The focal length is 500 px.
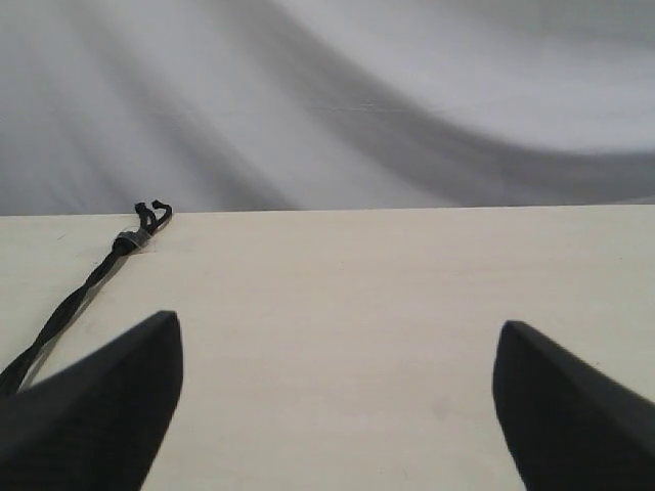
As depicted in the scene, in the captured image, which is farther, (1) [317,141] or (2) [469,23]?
(1) [317,141]

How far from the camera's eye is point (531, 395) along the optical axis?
0.10 m

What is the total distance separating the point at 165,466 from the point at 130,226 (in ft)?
1.38

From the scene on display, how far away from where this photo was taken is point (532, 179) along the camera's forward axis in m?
0.94

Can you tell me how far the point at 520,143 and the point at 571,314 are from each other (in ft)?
1.70

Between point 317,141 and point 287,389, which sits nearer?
point 287,389

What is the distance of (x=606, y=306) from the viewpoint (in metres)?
0.48

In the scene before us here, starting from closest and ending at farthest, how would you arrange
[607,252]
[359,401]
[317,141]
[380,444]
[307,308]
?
1. [380,444]
2. [359,401]
3. [307,308]
4. [607,252]
5. [317,141]

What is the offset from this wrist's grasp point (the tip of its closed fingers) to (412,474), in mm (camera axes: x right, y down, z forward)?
(54, 127, 207)

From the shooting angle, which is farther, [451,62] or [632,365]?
[451,62]

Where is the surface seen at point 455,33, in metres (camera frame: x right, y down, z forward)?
(0.212, -0.317, 0.838)

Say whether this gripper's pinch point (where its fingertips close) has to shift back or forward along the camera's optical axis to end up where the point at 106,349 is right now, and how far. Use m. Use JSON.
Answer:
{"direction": "back", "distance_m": 0.024}

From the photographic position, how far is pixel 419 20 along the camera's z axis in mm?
830

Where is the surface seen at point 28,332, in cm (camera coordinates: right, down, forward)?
(-28.6, 10.3, 48.8)

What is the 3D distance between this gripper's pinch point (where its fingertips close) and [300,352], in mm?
329

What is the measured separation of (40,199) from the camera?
98.1 cm

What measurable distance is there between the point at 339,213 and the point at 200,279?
0.23 m

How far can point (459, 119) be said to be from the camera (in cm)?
90.4

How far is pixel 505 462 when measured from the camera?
0.33 m

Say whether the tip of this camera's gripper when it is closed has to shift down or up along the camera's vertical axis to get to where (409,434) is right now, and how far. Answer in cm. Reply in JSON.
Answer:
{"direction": "down", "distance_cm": 11.3}

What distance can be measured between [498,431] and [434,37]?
26.35 inches

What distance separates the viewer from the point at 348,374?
411 mm

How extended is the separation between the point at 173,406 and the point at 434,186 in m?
0.90

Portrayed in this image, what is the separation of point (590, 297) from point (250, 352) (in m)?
0.33

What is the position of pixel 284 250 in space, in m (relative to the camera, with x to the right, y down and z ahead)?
(-0.053, 0.030, 0.612)

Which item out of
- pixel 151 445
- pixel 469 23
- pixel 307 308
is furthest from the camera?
pixel 469 23

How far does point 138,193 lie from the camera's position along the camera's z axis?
0.98m
